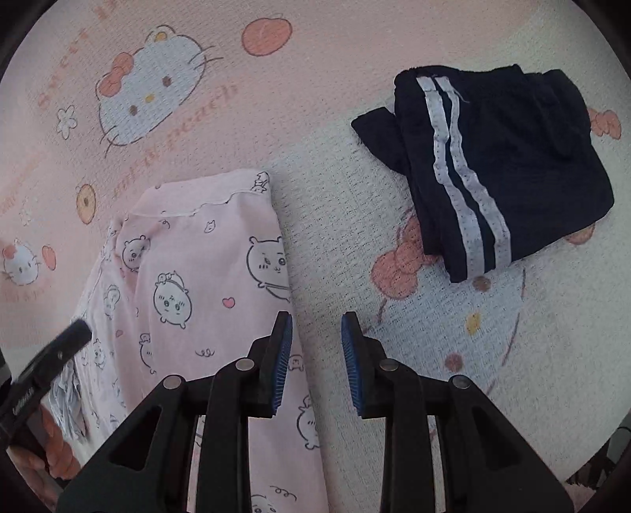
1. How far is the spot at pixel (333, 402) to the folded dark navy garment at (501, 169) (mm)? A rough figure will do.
208
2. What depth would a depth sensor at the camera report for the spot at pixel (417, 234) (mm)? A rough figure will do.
150
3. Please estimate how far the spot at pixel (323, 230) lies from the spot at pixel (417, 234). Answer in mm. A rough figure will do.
64
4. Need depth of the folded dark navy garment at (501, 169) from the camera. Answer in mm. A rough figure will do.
132
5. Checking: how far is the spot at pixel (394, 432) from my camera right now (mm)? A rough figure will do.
50
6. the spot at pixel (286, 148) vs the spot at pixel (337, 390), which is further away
spot at pixel (286, 148)
